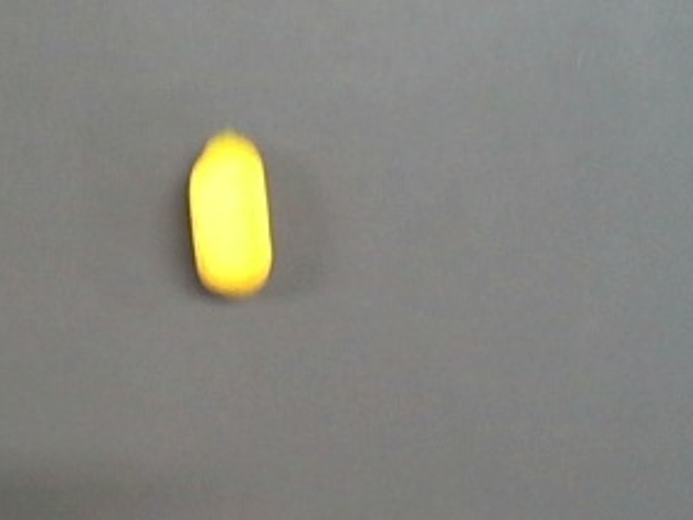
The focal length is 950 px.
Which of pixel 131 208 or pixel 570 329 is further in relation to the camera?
pixel 570 329

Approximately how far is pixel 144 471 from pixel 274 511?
0.086 meters

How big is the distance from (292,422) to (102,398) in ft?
0.387

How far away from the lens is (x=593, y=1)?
0.597 metres

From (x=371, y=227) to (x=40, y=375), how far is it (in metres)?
0.218

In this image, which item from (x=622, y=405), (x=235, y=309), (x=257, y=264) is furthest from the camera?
(x=622, y=405)

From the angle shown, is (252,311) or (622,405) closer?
(252,311)

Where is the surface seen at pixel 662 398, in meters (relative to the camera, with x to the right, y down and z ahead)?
(0.192, 0.087, 0.619)

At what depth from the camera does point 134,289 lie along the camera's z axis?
56.3 centimetres

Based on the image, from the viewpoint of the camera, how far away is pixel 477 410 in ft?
1.971

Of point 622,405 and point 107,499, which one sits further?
point 622,405

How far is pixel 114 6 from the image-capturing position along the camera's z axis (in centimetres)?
55.3

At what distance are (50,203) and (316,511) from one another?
0.822 ft

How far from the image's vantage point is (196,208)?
52.7cm

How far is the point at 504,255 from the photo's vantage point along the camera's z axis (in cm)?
59.7

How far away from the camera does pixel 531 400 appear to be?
606 mm

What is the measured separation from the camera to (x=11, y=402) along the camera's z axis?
1.817ft

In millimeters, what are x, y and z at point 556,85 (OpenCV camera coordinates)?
(118, -100, 596)

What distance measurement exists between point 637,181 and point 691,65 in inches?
2.82

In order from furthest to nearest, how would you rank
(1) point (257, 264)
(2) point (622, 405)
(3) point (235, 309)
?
(2) point (622, 405) > (3) point (235, 309) > (1) point (257, 264)

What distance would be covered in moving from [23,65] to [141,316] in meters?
0.162

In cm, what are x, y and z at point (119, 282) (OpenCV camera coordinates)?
(-13.6, 1.3, 56.1)

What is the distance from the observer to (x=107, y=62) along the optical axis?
1.816 feet
